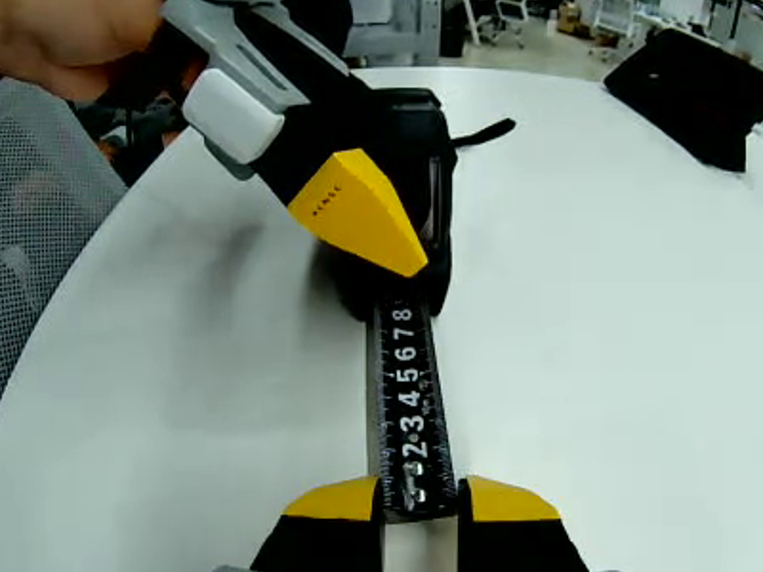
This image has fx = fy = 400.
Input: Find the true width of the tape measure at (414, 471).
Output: Just about 2.2 centimeters.
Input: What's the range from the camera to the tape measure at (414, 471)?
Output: 11.2 centimeters, roughly.
